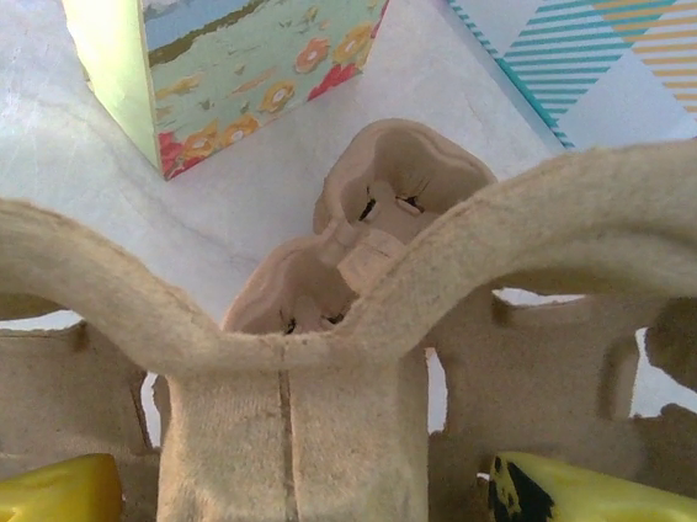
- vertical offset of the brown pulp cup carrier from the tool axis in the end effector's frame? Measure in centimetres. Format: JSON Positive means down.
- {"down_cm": -2.7}
